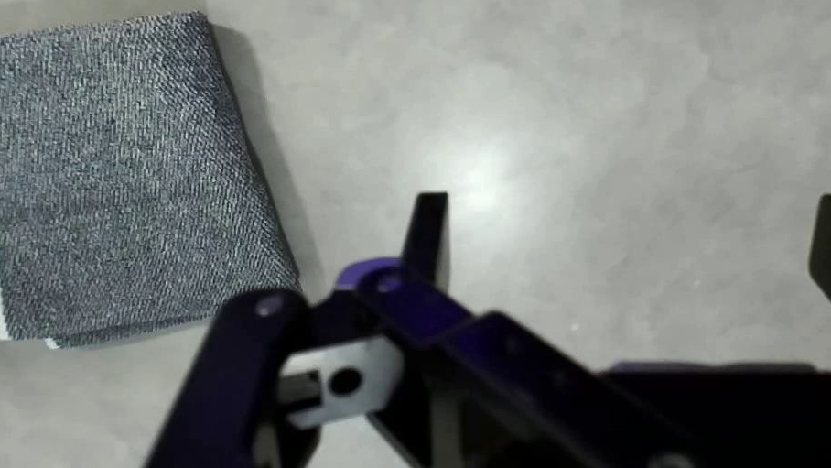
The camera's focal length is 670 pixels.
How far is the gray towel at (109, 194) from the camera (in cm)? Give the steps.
Real size ≈ 24.4 cm
Endpoints: (52, 29), (156, 329)
Size in the image = √((156 - 52)² + (329 - 29)²) = 318 px
Distance = focal length × real size / size in the image = 670 × 24.4 / 318 = 51.4 cm
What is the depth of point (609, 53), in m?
0.553
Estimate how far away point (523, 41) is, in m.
0.539
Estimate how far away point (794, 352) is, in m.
0.697
